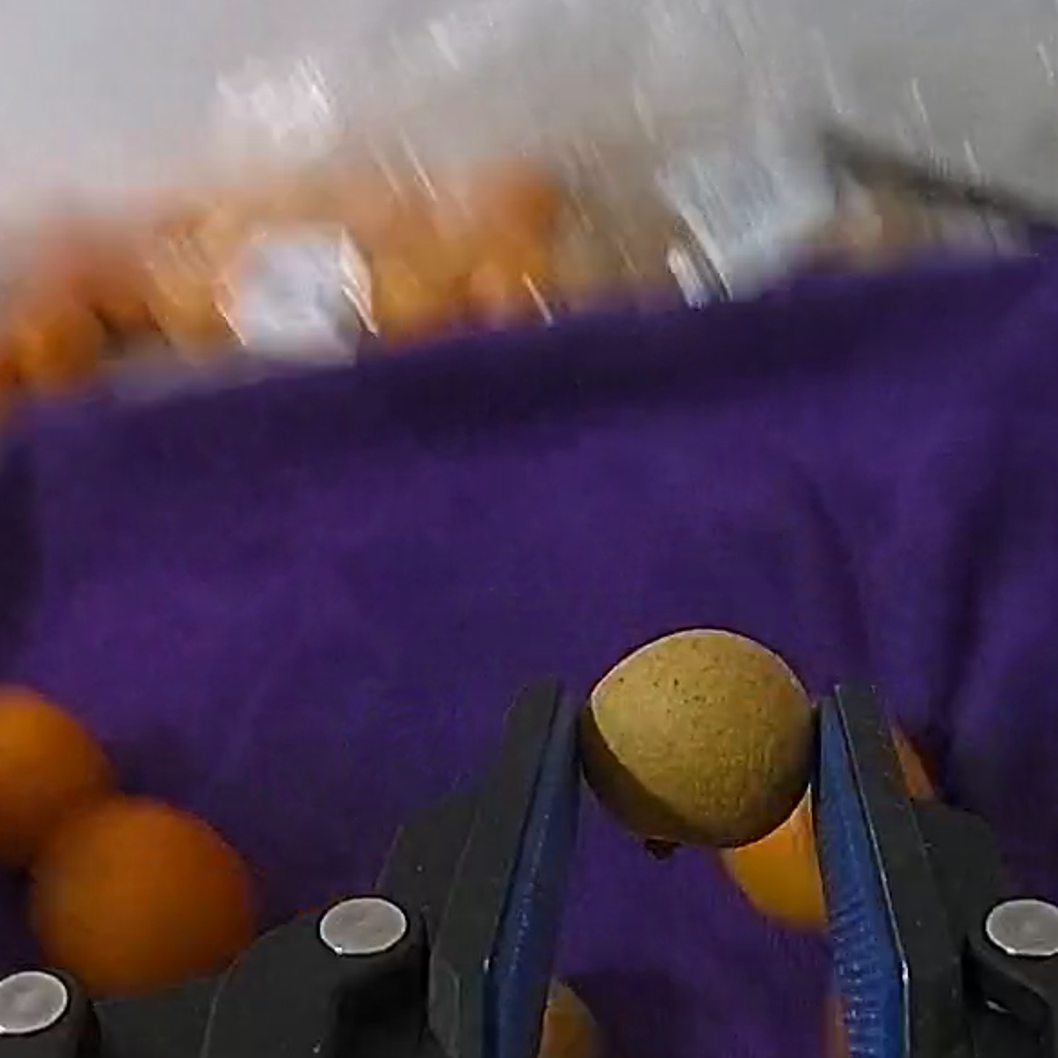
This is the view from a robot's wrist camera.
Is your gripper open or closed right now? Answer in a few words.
Partly closed, gripping something round

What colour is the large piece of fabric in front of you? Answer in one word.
Purple

Which of the purple cloth near 679,471 and the small yellow-brown fruit near 697,733 is at the front, depth-wise?
small yellow-brown fruit

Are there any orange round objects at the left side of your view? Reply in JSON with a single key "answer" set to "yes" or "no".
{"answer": "yes"}

How far should the jaws open to grab the small yellow-brown fruit near 697,733 (centimeters)? Just the number.
2.3

